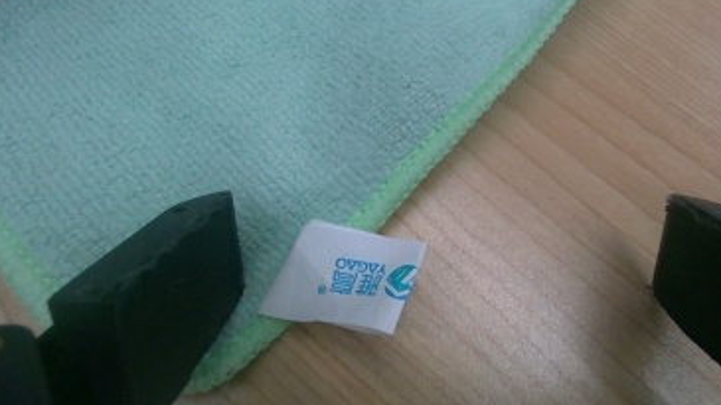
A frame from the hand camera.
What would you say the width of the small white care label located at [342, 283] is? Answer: approx. 1.1 in
